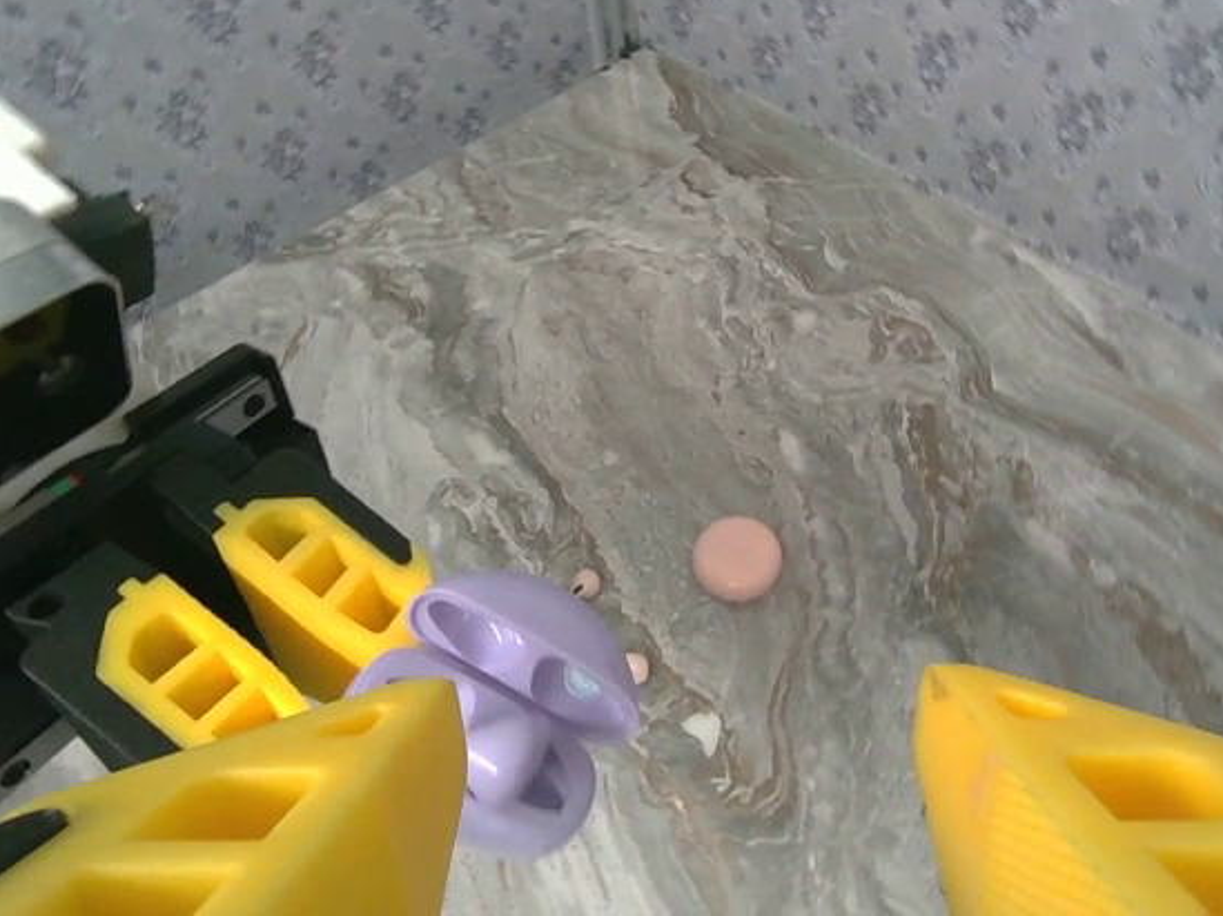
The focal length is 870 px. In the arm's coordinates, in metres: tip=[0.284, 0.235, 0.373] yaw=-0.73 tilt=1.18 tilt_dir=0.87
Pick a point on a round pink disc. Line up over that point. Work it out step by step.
Round pink disc: pixel (740, 558)
Where the gripper would land: below the image
Error right in the image ≈ 0.008 m
Error up in the image ≈ 0.213 m
Image right, in the arm's axes = (cos(yaw), sin(yaw)) = (cos(-0.73), sin(-0.73)) = (0.745, -0.667)
Image up, in the arm's axes = (-sin(yaw), cos(yaw)) = (0.667, 0.745)
Move = error right * image right + error up * image up = 0.008 * (0.745, -0.667) + 0.213 * (0.667, 0.745) = (0.148, 0.153) m
Goal = tip + move = (0.284, 0.235) + (0.148, 0.153) = (0.432, 0.388) m
Length of the move = sqrt(0.148^2 + 0.153^2) = 0.213 m
Lined up already (within 0.02 m)? 0.213 >= 0.02, so no
